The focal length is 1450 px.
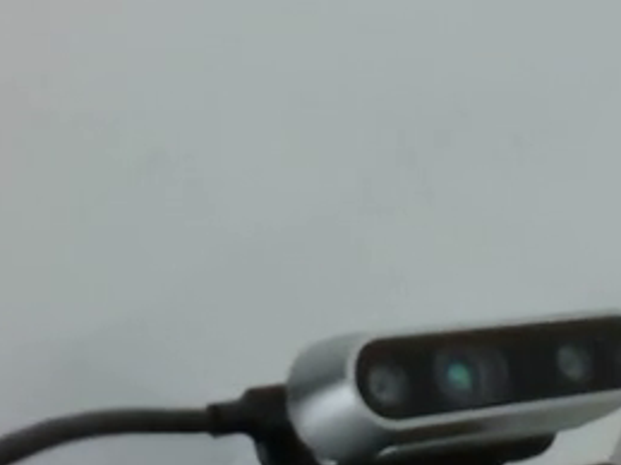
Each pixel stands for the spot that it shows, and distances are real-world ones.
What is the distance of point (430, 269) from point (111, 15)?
24.4 centimetres

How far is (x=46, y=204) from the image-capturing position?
1044 millimetres

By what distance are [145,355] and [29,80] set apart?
1.157 feet

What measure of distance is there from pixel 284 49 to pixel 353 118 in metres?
0.056

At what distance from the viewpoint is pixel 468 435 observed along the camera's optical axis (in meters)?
0.263

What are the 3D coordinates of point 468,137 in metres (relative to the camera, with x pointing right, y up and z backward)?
(0.083, 0.050, -0.767)

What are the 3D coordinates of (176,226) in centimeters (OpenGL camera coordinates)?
(-9.1, 0.4, -98.7)

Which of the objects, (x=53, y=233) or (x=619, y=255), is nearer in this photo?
(x=619, y=255)

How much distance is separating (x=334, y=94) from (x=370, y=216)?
0.107 metres

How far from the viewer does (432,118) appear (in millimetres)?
767

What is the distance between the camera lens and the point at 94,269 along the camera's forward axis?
3.631ft

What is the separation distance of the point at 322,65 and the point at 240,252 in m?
0.234

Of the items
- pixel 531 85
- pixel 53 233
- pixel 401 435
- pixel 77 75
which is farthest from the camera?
pixel 53 233

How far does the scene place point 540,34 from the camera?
2.225 ft

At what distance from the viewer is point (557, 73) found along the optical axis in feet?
2.279

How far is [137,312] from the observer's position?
1138mm

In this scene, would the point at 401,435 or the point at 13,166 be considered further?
the point at 13,166

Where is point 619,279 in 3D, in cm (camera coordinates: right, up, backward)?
(17.2, -2.6, -80.8)

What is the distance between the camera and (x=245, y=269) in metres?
0.993

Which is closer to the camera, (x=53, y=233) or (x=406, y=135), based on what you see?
(x=406, y=135)

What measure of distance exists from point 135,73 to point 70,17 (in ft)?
0.159

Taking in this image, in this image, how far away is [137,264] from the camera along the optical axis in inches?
41.77

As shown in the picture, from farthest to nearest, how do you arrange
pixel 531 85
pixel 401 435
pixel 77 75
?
pixel 77 75
pixel 531 85
pixel 401 435
